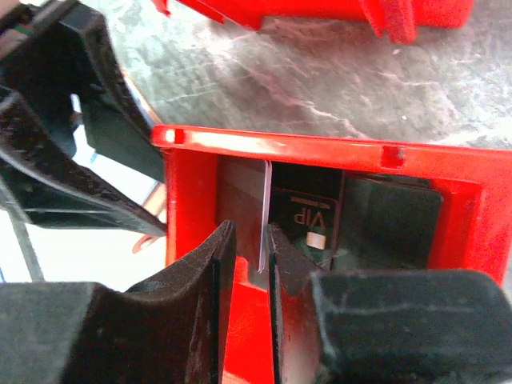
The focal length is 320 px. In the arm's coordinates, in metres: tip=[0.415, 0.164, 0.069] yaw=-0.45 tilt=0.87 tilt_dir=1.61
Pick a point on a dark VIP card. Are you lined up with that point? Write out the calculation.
Dark VIP card: pixel (305, 216)
Spot straight below the gripper: (289, 210)
Error right in the image ~ 0.009 m
Error up in the image ~ -0.002 m
Image right, in the arm's axes = (cos(yaw), sin(yaw)) = (cos(-0.45), sin(-0.45)) = (0.900, -0.435)
Image up, in the arm's axes = (-sin(yaw), cos(yaw)) = (0.435, 0.900)
Move = error right * image right + error up * image up = 0.009 * (0.900, -0.435) + (-0.002) * (0.435, 0.900) = (0.007, -0.006) m
New position = tip + move = (0.415, 0.164) + (0.007, -0.006) = (0.422, 0.158) m
Length of the move = sqrt(0.007**2 + (-0.006)**2) = 0.009 m
Lined up (within 0.02 m)? 0.009 < 0.02, so yes
